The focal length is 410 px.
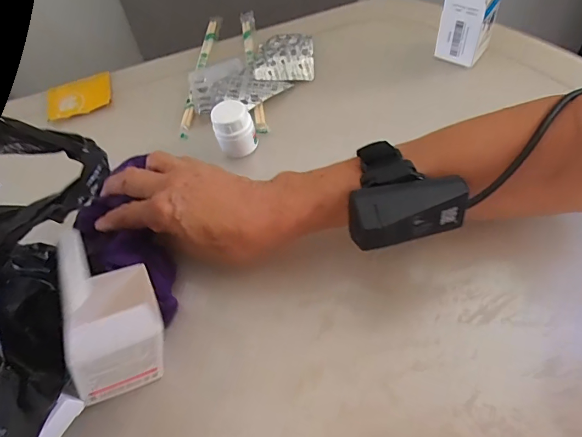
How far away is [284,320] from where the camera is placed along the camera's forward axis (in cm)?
29.1

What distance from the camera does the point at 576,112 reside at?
251 mm

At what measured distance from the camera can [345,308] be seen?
0.294m

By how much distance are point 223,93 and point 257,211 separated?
191 millimetres

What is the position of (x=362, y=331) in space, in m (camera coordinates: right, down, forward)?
(0.049, 0.078, 0.282)

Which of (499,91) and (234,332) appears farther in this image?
(499,91)

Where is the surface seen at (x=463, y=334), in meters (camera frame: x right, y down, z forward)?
(0.115, 0.078, 0.275)

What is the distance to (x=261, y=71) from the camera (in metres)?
0.438

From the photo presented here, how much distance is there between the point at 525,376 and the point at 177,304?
24.0 centimetres

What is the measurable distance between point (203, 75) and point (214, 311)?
0.275 meters

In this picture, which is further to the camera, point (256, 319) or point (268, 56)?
point (268, 56)

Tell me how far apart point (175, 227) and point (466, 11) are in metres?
0.327

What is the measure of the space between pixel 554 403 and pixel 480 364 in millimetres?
44

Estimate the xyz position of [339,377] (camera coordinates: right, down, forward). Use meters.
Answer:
(0.032, 0.104, 0.268)

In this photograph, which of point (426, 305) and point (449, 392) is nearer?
point (449, 392)

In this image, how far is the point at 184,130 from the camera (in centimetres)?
42.6

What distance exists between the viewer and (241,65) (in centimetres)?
45.0

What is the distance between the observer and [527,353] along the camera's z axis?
0.265m

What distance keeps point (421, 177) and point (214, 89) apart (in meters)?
0.268

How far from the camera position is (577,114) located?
0.251m

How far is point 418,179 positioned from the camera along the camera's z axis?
0.816ft

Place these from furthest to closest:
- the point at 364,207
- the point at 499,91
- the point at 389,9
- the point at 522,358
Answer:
the point at 389,9 > the point at 499,91 > the point at 522,358 > the point at 364,207

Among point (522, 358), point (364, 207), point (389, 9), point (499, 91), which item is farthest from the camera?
point (389, 9)
